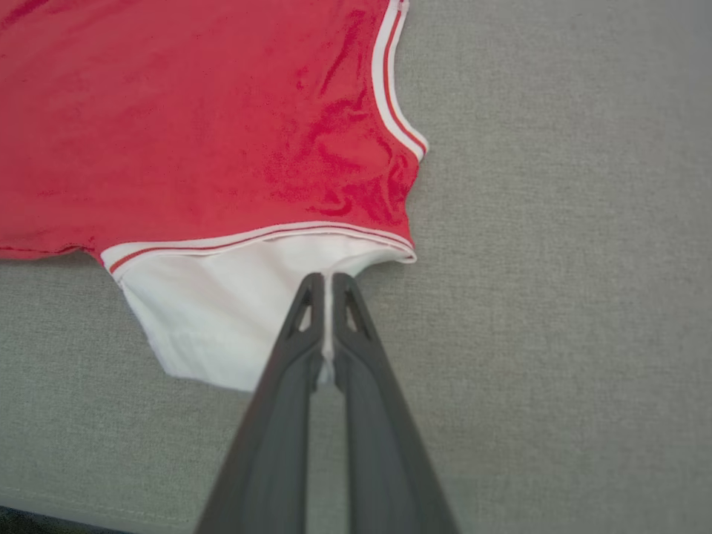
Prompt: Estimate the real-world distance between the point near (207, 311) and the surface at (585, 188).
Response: 9.1 inches

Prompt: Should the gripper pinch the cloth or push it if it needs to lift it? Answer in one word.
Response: Pinch

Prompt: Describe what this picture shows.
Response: A gripper's two dark fingers are at the white part of a red and white piece of clothing lying on a grey fabric surface.

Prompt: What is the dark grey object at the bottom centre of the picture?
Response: The gripper's two fingers

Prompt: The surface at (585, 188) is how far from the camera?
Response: 9.1 inches

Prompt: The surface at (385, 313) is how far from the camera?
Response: 8.2 inches

